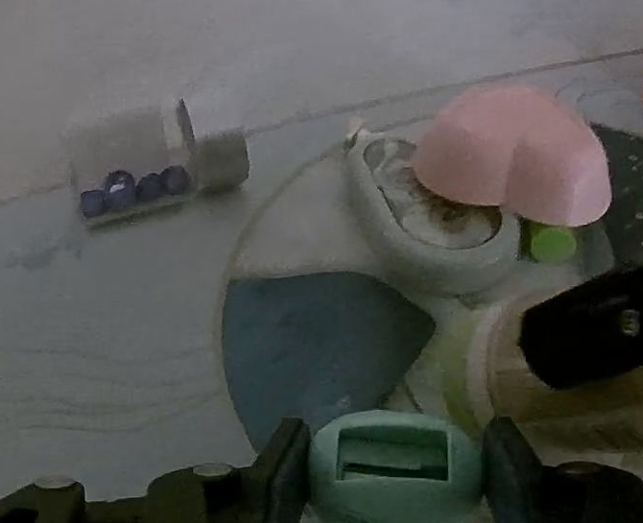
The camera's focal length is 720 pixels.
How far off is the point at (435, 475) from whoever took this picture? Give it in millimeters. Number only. 126
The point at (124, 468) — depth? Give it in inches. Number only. 7.7
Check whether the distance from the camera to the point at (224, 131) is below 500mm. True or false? true
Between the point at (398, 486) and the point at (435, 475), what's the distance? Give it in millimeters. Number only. 8
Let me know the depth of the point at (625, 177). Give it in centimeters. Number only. 29.3
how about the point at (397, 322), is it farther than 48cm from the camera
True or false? false
